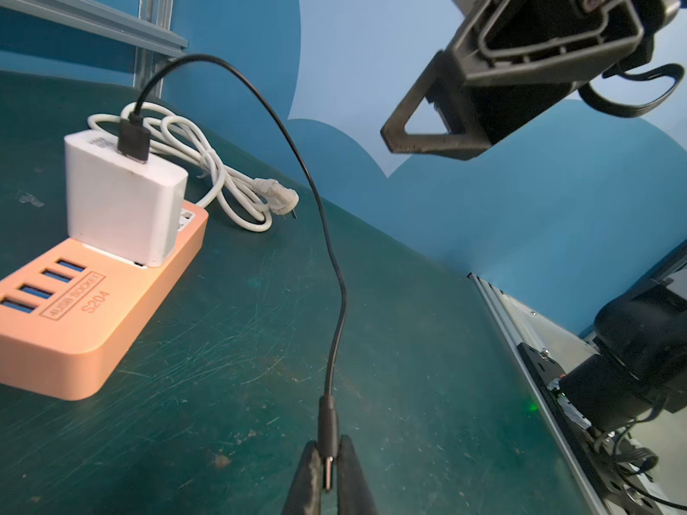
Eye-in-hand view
Prompt: Judging from the image, how far is the point at 10,387 from the point at 261,222 in metres?
Response: approximately 0.233 metres

Prompt: How far does the point at 233,272 lie from the point of view of this shot in metres?
Response: approximately 0.234 metres

Prompt: Checking: how far is the point at 261,222 from my camera right now in metres?
Response: approximately 0.321 metres

Prompt: Who's farther from the camera here, the point at 132,142 or the point at 36,34?
Response: the point at 36,34

Prompt: At what distance from the camera does the point at 10,387 appear in metres?
Response: approximately 0.109 metres

Prompt: the depth at the point at 530,215 in metres?
Response: approximately 0.529 metres

